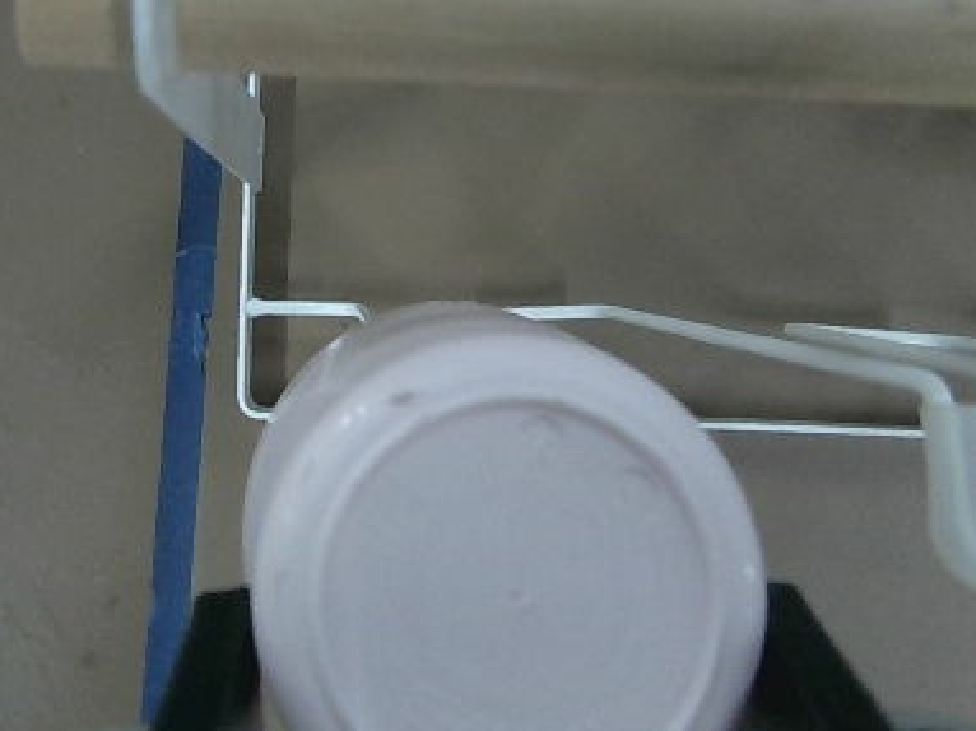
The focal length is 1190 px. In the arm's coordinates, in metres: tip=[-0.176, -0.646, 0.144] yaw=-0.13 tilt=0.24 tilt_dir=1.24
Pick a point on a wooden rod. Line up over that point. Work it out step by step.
Wooden rod: pixel (273, 16)
Going straight down, the gripper lands at: (492, 645)
Gap right in the image ≈ -0.026 m
Gap up in the image ≈ 0.077 m
Image right, in the arm's axes = (cos(yaw), sin(yaw)) = (cos(-0.13), sin(-0.13)) = (0.992, -0.130)
Image up, in the arm's axes = (-sin(yaw), cos(yaw)) = (0.130, 0.992)
Move = gap right × image right + gap up × image up = -0.026 × (0.992, -0.130) + 0.077 × (0.130, 0.992) = (-0.016, 0.080) m
Goal = tip + move = (-0.176, -0.646) + (-0.016, 0.080) = (-0.192, -0.566) m
Distance to move = √((-0.016)² + 0.080²) = 0.082 m
Lined up to begin with (within 0.02 m)? 0.082 ≥ 0.02, so no
